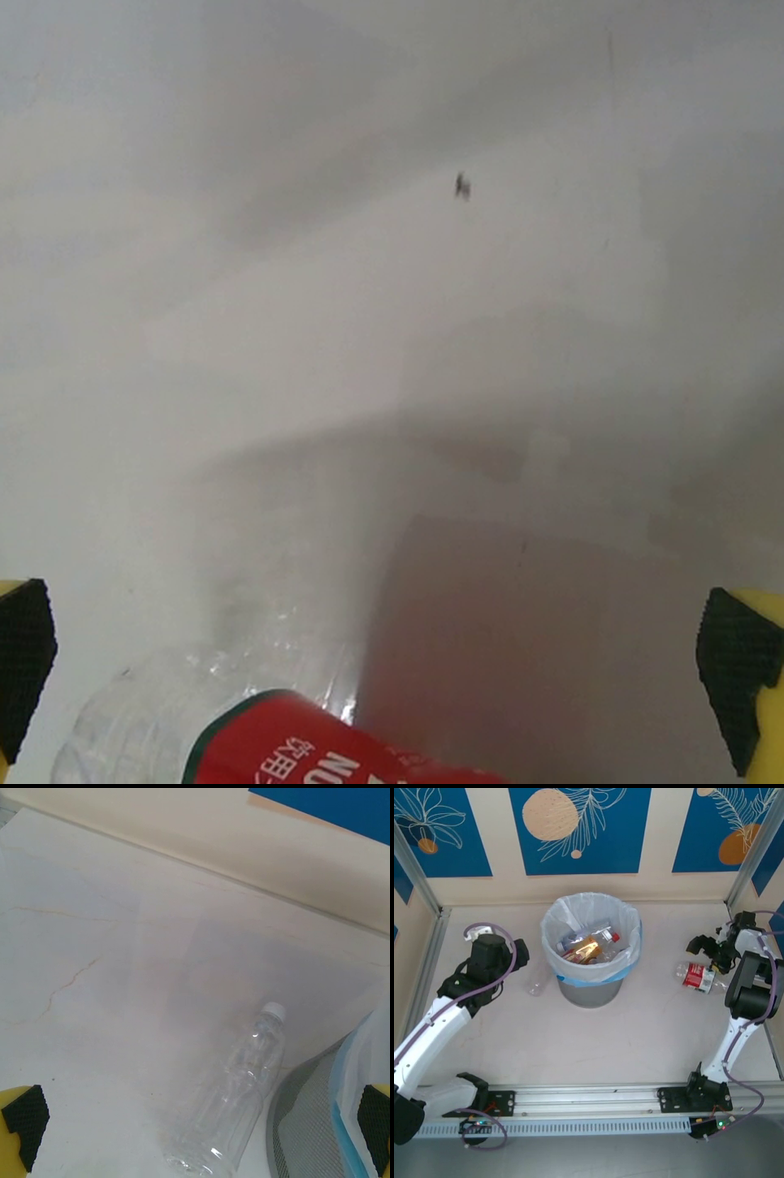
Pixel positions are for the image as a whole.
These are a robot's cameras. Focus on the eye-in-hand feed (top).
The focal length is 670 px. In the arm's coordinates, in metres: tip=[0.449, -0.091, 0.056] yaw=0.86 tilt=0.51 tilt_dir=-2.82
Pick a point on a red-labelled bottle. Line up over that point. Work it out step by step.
Red-labelled bottle: at (302, 751)
Going straight down, the gripper lands at: (463, 512)
Error right in the image ≈ -0.011 m
Error up in the image ≈ -0.027 m
Image right, in the arm's axes = (cos(yaw), sin(yaw)) = (cos(0.86), sin(0.86)) = (0.652, 0.758)
Image up, in the arm's axes = (-sin(yaw), cos(yaw)) = (-0.758, 0.652)
Move = error right · image right + error up · image up = -0.011 · (0.652, 0.758) + (-0.027) · (-0.758, 0.652) = (0.013, -0.026) m
Goal = tip + move = (0.449, -0.091) + (0.013, -0.026) = (0.462, -0.117) m
Distance to move = √(0.013² + (-0.026)²) = 0.029 m
Lined up to begin with (within 0.02 m)? 0.029 ≥ 0.02, so no
